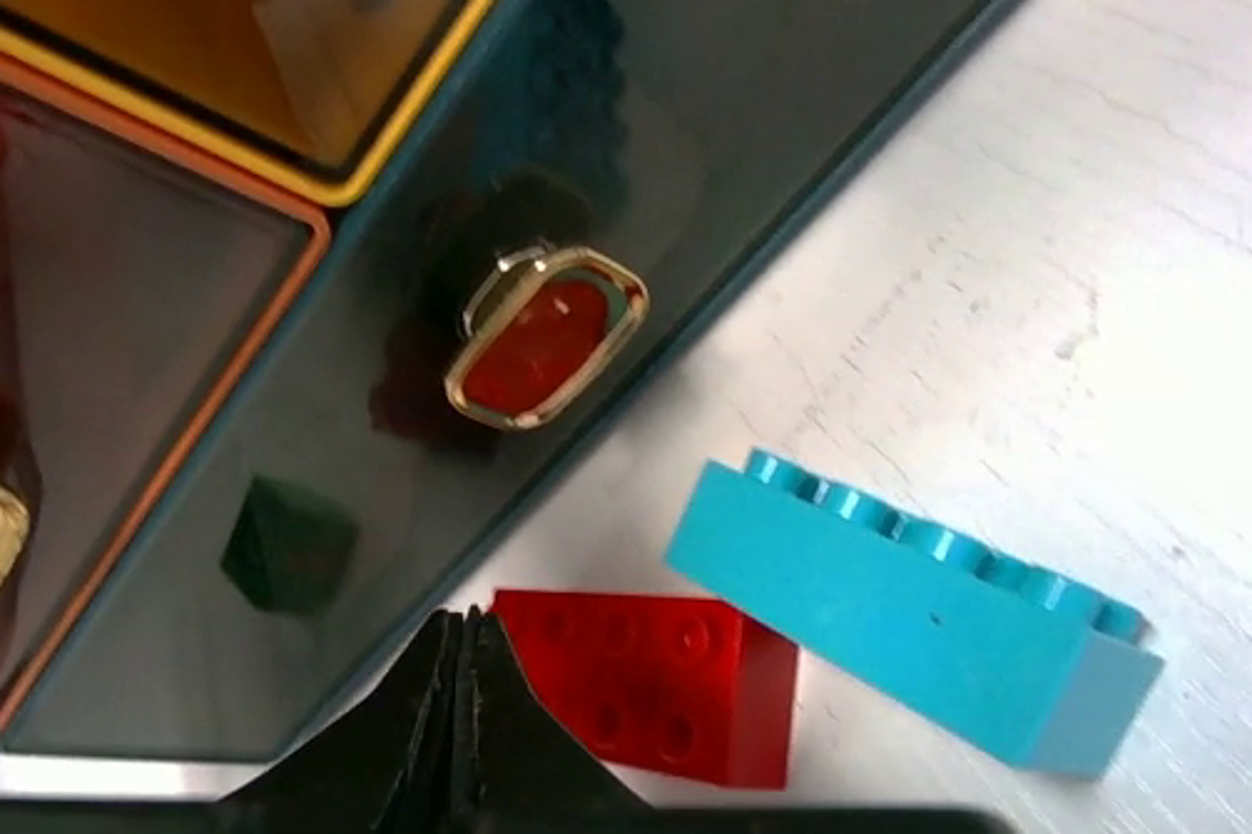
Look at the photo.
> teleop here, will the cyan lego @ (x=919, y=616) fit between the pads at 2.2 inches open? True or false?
True.
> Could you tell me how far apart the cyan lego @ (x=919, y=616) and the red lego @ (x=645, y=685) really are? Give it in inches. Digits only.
2
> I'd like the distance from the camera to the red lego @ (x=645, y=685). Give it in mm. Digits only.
175
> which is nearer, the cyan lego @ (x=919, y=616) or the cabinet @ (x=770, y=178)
cyan lego
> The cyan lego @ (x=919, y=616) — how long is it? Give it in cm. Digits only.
7
